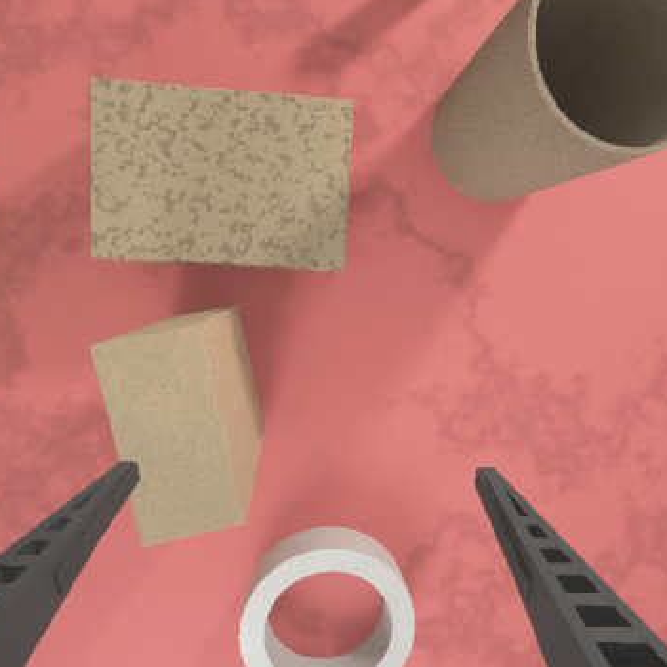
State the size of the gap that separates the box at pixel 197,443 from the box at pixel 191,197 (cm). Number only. 2.2
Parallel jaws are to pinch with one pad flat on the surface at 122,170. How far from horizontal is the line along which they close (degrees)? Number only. 90
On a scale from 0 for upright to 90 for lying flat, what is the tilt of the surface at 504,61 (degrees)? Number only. 0
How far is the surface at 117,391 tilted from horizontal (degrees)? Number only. 0
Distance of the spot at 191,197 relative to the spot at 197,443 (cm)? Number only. 11.8
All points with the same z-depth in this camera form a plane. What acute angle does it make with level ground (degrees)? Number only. 9
